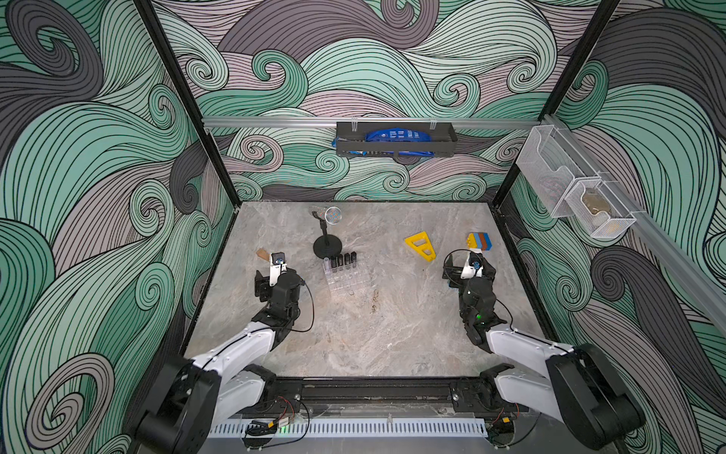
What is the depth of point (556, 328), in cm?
91.8
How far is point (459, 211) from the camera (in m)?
1.212
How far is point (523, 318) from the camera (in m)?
0.899
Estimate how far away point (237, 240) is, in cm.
110.0
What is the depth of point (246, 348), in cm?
53.0
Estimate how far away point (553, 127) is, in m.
0.883
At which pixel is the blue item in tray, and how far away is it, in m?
(391, 135), 0.945 m
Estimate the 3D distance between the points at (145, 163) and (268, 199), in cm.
55.3
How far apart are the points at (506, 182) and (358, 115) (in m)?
0.698
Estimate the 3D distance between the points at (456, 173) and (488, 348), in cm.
75.0
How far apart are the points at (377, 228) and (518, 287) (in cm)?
55.7
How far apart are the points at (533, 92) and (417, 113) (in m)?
0.380
